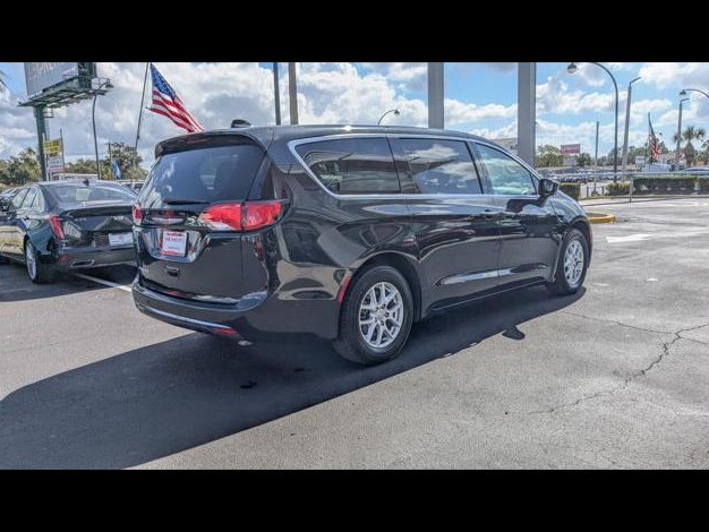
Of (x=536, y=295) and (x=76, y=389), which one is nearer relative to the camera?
(x=76, y=389)

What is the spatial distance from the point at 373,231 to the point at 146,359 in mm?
2187

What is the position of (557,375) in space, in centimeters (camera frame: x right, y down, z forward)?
(148, 79, 395)

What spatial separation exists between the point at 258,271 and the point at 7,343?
3163mm

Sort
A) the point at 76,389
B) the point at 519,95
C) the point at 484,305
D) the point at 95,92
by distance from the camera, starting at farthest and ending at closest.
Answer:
the point at 95,92 > the point at 519,95 > the point at 484,305 > the point at 76,389

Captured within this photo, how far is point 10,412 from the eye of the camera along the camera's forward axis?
3.60 metres

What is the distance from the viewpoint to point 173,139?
4.33m

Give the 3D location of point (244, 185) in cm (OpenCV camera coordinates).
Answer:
(-75, -55, 368)

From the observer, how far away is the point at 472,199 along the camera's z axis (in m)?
4.94

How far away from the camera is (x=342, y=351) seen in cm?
408

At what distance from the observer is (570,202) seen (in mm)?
6390

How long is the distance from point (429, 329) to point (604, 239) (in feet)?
25.4

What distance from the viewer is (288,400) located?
3.64 meters

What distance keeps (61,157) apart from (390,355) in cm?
4669

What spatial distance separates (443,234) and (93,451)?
2992mm

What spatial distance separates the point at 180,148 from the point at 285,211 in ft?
4.07

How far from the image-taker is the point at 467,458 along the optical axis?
2825 millimetres

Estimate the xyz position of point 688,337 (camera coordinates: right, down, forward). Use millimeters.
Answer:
(2933, 632, 4767)

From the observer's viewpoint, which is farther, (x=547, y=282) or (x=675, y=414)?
(x=547, y=282)

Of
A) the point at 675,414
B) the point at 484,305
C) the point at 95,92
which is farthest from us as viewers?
the point at 95,92

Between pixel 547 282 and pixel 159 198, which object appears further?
pixel 547 282

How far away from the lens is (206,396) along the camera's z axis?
3735mm

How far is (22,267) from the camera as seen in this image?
9.99 metres
